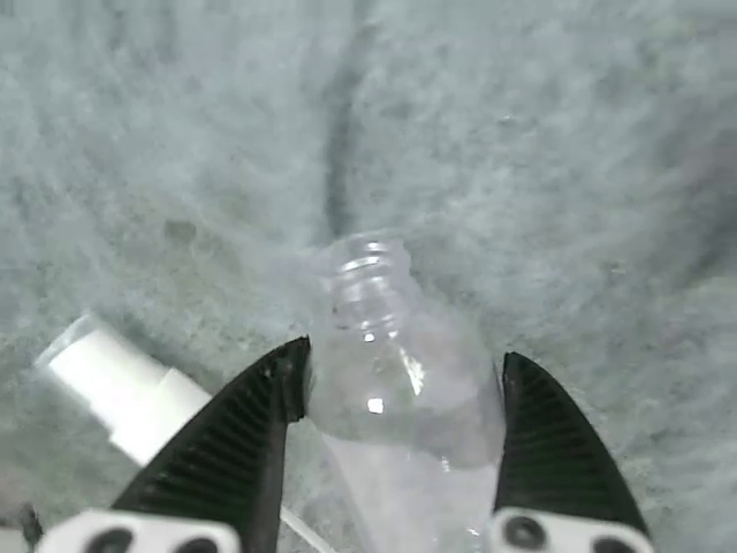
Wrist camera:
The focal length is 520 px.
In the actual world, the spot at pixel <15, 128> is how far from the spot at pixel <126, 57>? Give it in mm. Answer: It comes to 33 mm.
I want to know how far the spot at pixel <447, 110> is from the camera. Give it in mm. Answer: Approximately 115 mm.
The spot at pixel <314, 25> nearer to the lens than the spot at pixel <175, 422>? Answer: yes
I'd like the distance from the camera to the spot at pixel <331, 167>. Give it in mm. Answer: I'd estimate 121 mm.
